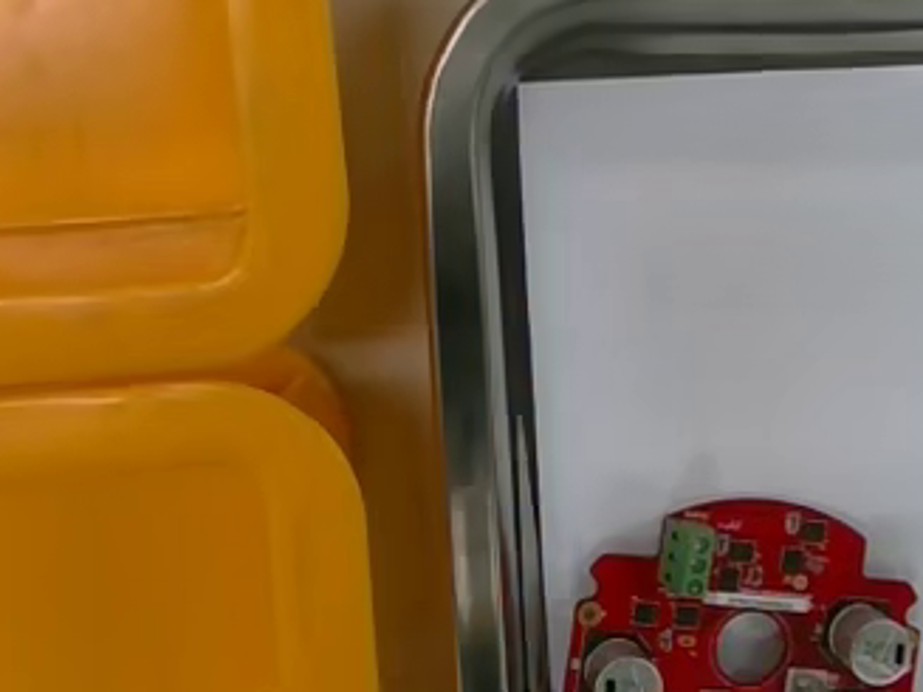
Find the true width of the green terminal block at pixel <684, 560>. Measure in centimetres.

1.3 centimetres

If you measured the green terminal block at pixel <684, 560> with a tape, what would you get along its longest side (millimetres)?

19 millimetres

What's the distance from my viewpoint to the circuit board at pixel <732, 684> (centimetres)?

27.7 centimetres

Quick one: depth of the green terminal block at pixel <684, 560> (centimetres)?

27.2 centimetres

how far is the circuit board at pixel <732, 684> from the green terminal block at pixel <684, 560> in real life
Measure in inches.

1.4 inches

